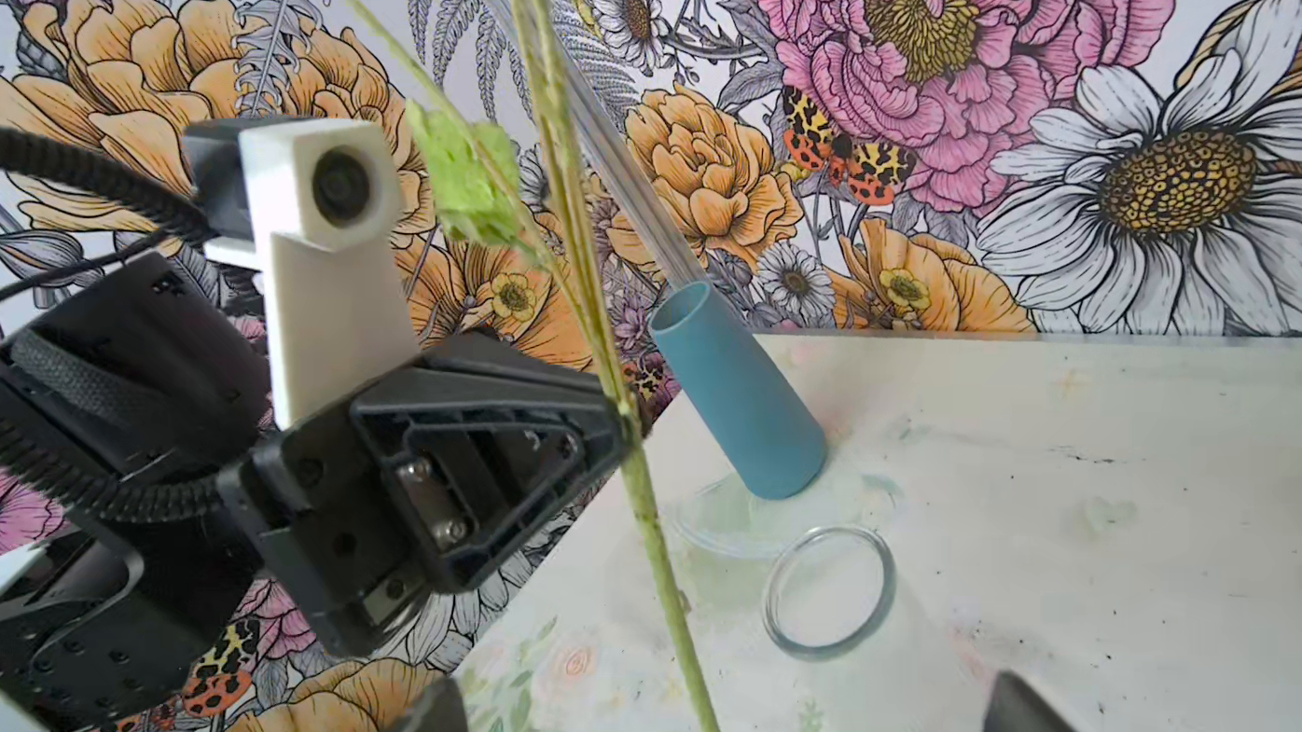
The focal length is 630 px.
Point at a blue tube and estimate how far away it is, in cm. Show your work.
Pixel: (763, 426)
Endpoints: (668, 295), (805, 486)
Apparent size = √((805 - 668)² + (486 - 295)²) = 235 px
True size ≈ 22.3 cm
Depth = focal length × true size / apparent size = 630 × 22.3 / 235 = 59.8 cm
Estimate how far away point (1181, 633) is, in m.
0.38
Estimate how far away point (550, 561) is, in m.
0.78
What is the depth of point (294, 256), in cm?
17.7
